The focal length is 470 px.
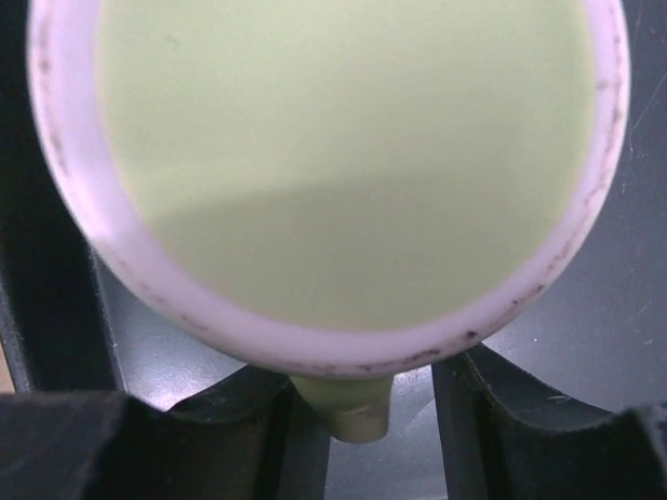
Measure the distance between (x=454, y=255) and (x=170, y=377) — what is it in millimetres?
129

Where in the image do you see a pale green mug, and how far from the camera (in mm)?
(332,156), 66 mm

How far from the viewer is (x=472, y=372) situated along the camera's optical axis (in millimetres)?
88

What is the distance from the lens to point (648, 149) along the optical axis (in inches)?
5.66

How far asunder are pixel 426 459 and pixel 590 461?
5.66 inches

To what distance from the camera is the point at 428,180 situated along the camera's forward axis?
6.5 centimetres

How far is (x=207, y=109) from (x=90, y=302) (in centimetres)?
11.3

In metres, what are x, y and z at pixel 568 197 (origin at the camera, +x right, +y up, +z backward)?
(0.034, 0.008, -0.064)

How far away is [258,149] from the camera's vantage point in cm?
6.6

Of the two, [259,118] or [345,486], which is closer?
[259,118]

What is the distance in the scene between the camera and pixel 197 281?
0.219ft

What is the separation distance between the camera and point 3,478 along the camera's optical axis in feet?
0.122

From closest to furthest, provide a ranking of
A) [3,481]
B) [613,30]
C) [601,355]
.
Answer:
1. [3,481]
2. [613,30]
3. [601,355]

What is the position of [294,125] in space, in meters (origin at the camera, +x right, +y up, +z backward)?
(-0.005, 0.017, -0.065)

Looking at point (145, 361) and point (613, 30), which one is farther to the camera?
point (145, 361)

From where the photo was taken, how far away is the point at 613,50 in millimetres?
63

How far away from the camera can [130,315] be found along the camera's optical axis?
6.27 inches

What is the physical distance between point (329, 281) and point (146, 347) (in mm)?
116
